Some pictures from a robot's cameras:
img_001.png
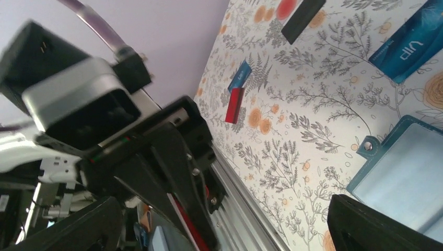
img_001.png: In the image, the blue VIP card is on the right.
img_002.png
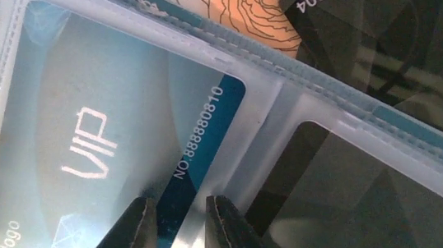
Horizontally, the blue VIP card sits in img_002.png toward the left.
